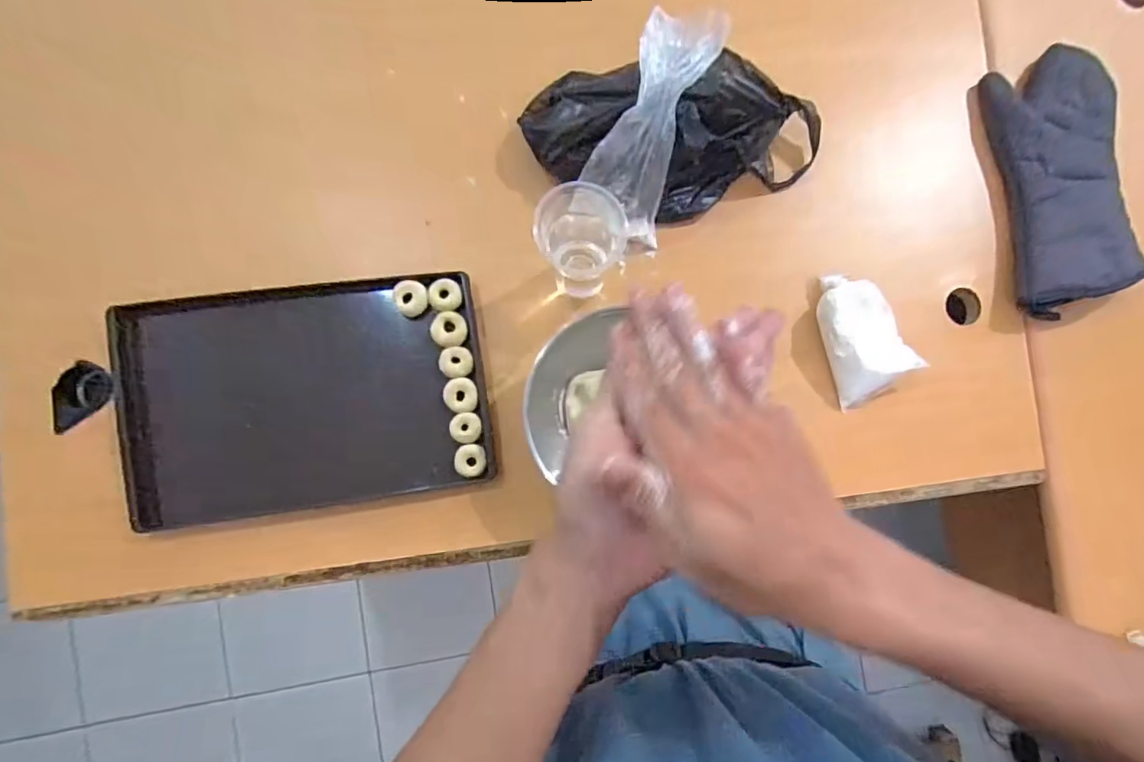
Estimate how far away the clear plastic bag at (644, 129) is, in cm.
59.2
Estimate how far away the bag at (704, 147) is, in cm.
62.5
